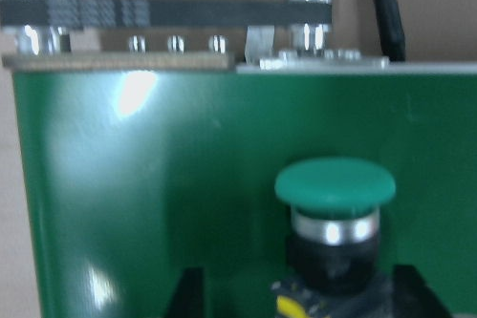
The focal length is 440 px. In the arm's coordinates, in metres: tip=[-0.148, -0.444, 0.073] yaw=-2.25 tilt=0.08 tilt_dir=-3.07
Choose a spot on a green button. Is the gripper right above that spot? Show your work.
Green button: pixel (323, 187)
Going straight down, the gripper lands at: (296, 286)
Error right in the picture ≈ 0.008 m
Error up in the picture ≈ 0.039 m
Picture right, in the arm's axes = (cos(yaw), sin(yaw)) = (cos(-2.25), sin(-2.25)) = (-0.628, -0.778)
Picture up, in the arm's axes = (-sin(yaw), cos(yaw)) = (0.778, -0.628)
Move = error right × picture right + error up × picture up = 0.008 × (-0.628, -0.778) + 0.039 × (0.778, -0.628) = (0.025, -0.031) m
New position = tip + move = (-0.148, -0.444) + (0.025, -0.031) = (-0.123, -0.475) m
Distance to move = √(0.025² + (-0.031)²) = 0.040 m
Lined up (within 0.02 m)? 0.040 ≥ 0.02, so no
